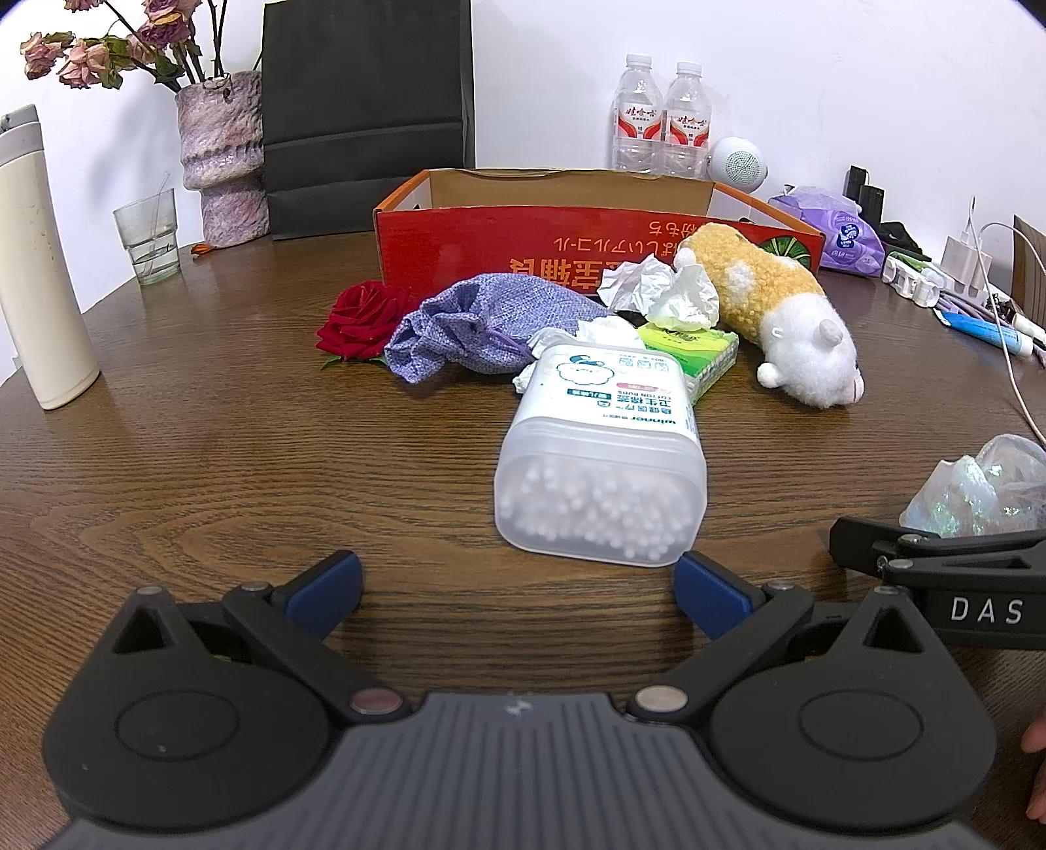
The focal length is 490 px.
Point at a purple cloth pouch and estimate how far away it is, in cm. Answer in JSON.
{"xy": [478, 327], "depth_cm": 20.6}
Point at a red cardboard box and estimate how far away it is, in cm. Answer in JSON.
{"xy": [589, 242], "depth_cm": 29.4}
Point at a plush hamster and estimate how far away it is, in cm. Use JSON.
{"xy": [778, 314], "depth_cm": 23.4}
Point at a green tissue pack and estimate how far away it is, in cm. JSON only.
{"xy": [693, 350], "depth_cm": 23.3}
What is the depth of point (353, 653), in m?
0.128
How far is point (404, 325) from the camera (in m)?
0.202
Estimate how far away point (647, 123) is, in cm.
48.7
